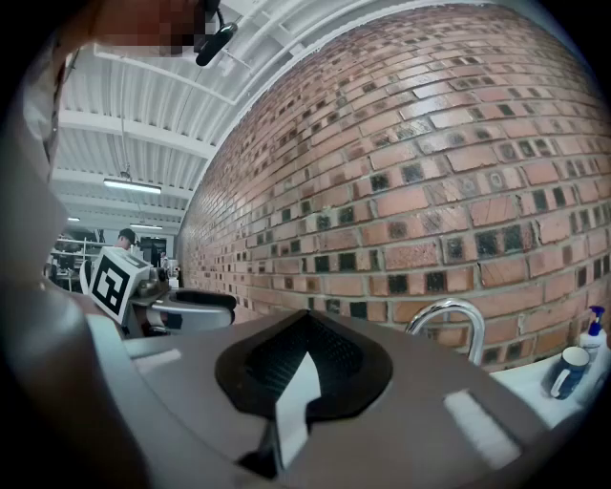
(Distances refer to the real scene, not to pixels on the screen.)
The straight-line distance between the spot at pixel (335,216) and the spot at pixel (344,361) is 0.354 m.
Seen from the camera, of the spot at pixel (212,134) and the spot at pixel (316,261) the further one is the spot at pixel (212,134).
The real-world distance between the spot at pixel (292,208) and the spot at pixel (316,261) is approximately 0.204 m.
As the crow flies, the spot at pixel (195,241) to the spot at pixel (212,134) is 1.583 m.
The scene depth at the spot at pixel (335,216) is 0.387 m.
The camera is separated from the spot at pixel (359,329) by 0.076 m.
